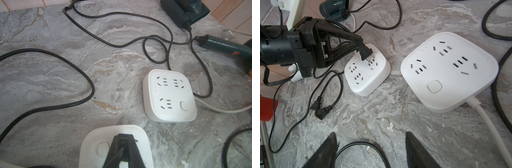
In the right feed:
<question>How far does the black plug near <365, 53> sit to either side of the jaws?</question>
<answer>0.6 in to the left</answer>
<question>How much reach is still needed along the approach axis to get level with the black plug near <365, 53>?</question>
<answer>6.1 in</answer>
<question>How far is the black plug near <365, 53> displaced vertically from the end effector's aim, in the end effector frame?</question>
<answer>1.0 in up</answer>
